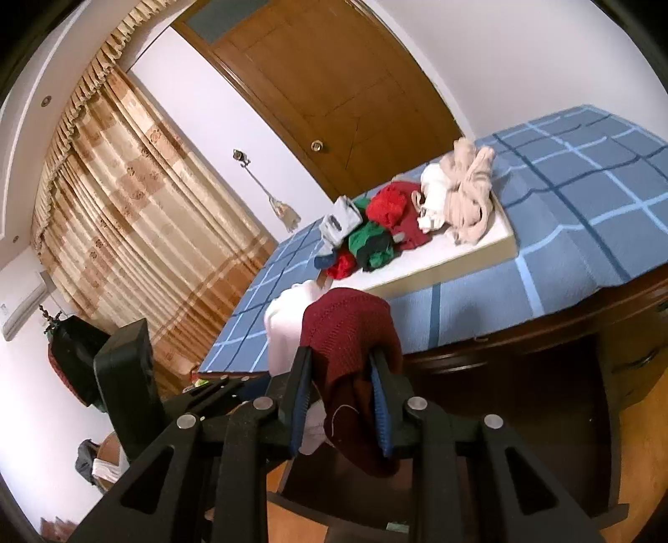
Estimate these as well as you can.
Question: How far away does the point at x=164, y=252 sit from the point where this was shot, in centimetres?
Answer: 146.3 centimetres

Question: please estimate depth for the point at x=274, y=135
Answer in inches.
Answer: 48.2 inches

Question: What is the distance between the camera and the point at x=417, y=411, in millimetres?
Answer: 69 millimetres

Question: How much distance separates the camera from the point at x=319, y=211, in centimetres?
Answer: 149.0 centimetres

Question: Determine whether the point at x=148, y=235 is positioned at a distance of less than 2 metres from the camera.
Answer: yes

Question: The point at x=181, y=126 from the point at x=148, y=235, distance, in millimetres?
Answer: 761 millimetres

